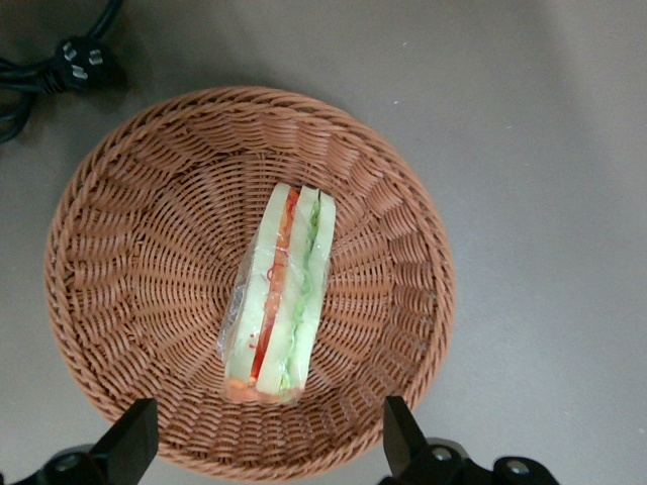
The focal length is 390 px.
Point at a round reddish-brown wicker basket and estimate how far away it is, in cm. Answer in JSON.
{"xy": [132, 231], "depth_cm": 31.2}
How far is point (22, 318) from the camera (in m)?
0.34
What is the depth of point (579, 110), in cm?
30.7
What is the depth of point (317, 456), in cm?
30.4
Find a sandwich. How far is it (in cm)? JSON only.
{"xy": [281, 293], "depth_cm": 24.4}
